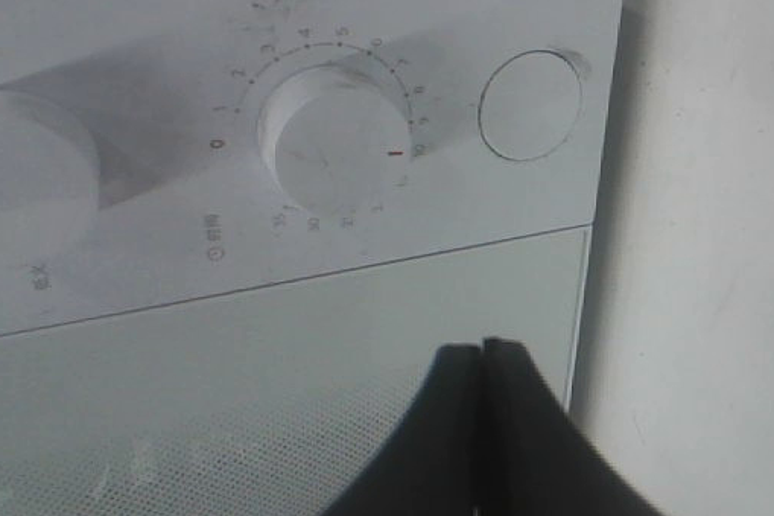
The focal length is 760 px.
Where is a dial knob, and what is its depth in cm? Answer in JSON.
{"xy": [333, 134], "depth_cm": 19.0}
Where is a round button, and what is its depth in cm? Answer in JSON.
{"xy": [529, 111], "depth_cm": 23.0}
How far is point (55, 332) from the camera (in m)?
0.200
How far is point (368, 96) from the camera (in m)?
0.190
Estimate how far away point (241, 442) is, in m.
0.240
